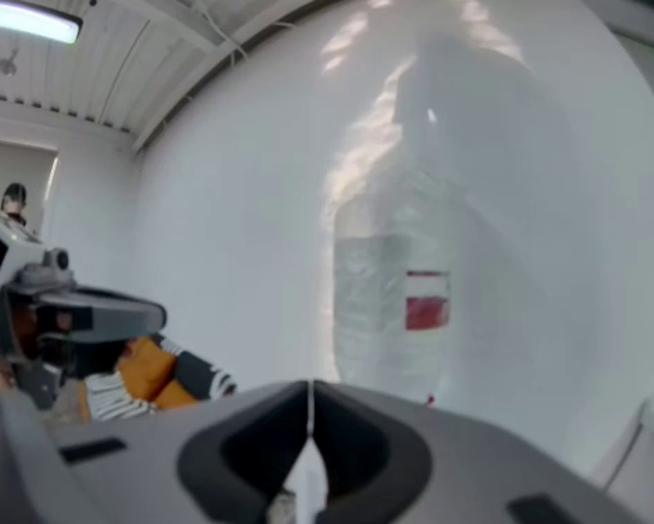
How far does the camera sit from pixel <202, 301>? Answer in centimeters. Digits only. 101.2
Give the depth of pixel <221, 362> relative to the camera. Answer in centimeters. Digits only. 91.0
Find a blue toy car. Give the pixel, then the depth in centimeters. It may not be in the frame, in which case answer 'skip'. skip
Find the depth of the bottle. Answer in centimeters. Digits only. It may not be in the frame, in which case answer 'skip'. 32.9
